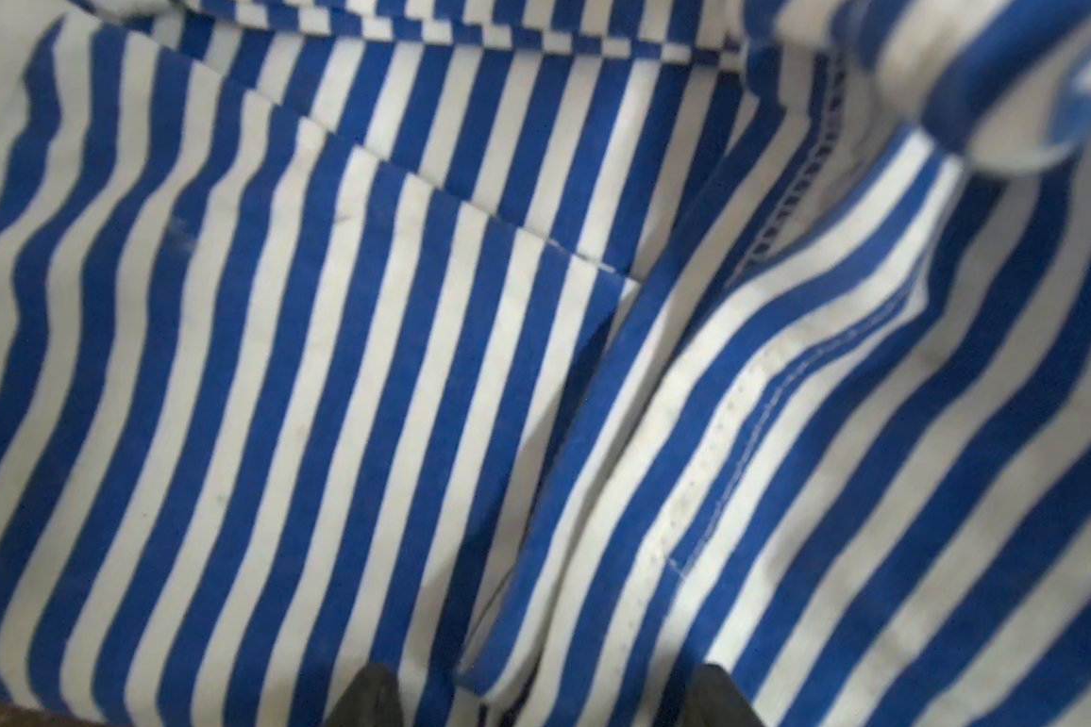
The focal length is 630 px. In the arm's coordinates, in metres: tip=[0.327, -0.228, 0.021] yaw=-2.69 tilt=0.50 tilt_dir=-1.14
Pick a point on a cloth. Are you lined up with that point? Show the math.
Cloth: pixel (545, 238)
Where the gripper would land: (542, 695)
Gap right in the picture ≈ 0.001 m
Gap up in the picture ≈ 0.065 m
Picture right, in the arm's axes = (cos(yaw), sin(yaw)) = (cos(-2.69), sin(-2.69)) = (-0.900, -0.436)
Picture up, in the arm's axes = (-sin(yaw), cos(yaw)) = (0.436, -0.900)
Move = gap right × picture right + gap up × picture up = 0.001 × (-0.900, -0.436) + 0.065 × (0.436, -0.900) = (0.027, -0.059) m
Target = tip + move = (0.327, -0.228) + (0.027, -0.059) = (0.354, -0.287) m
Distance to move = √(0.027² + (-0.059)²) = 0.065 m
Lined up (within 0.02 m)? 0.065 ≥ 0.02, so no
